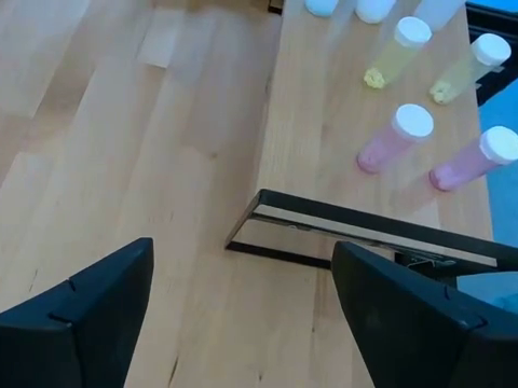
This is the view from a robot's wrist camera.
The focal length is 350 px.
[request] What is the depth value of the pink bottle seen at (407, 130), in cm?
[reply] 23.4
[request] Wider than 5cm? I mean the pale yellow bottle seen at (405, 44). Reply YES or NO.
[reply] NO
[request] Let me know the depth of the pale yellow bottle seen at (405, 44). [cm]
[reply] 27.1
